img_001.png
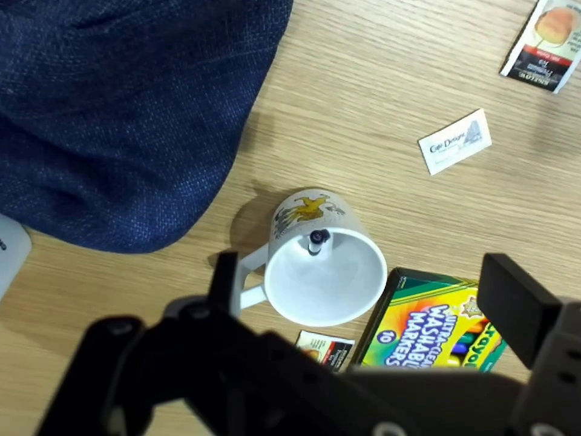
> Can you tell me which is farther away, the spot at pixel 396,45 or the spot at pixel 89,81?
spot at pixel 396,45
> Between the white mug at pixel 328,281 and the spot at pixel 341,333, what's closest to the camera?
white mug at pixel 328,281
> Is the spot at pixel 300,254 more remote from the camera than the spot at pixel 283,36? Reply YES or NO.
YES
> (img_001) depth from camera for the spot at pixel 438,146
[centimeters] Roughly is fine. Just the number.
40
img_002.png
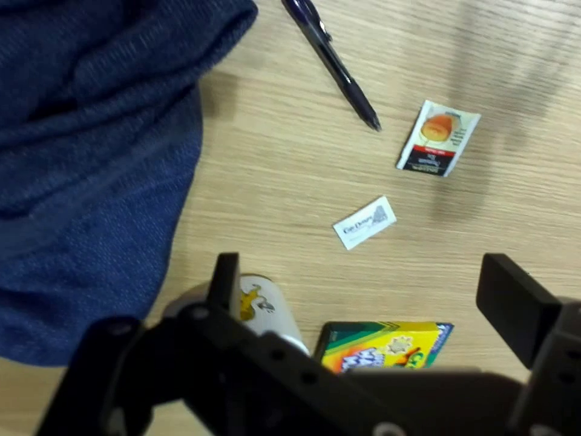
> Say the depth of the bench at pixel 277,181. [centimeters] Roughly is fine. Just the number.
40
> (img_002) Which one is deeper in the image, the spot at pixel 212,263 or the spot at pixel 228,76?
spot at pixel 212,263
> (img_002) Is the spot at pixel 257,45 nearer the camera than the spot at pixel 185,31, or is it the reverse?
spot at pixel 185,31
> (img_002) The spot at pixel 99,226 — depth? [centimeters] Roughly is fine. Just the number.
35
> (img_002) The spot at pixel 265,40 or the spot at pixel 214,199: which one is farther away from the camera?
spot at pixel 214,199
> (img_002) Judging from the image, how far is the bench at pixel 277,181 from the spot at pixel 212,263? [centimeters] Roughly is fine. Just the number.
11
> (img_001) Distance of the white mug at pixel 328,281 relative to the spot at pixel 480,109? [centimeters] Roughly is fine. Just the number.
20
